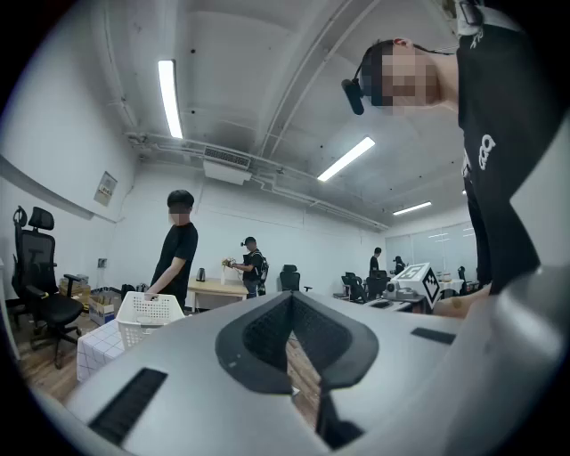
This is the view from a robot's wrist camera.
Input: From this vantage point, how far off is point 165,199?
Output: 231.8 centimeters
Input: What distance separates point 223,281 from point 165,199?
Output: 222.9 centimeters
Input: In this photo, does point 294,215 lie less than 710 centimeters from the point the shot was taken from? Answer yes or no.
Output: yes
